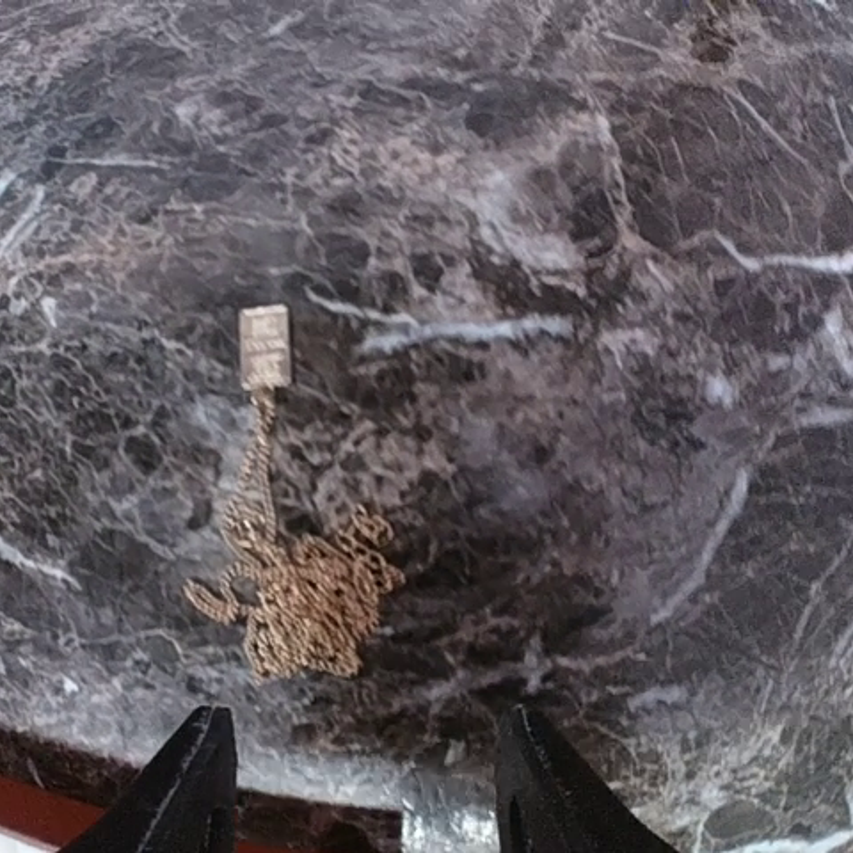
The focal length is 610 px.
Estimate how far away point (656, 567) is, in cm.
12.3
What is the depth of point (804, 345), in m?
0.125
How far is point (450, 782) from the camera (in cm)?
12.1
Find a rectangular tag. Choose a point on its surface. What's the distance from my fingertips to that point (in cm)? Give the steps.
Where the fingertips would meet: pixel (365, 737), depth ≈ 9.4 cm
Rectangular tag: pixel (263, 327), depth ≈ 13.5 cm
Ahead = object depth - fingertip depth = 13.5 - 9.4 = 4.1 cm
Right of the fingertips ≈ -2.3 cm
Down from the fingertips ≈ -7.5 cm
Straight-line distance = √(ahead² + right² + down²) = √(4.1² + (-2.3)² + (-7.5)²) = 8.9 cm
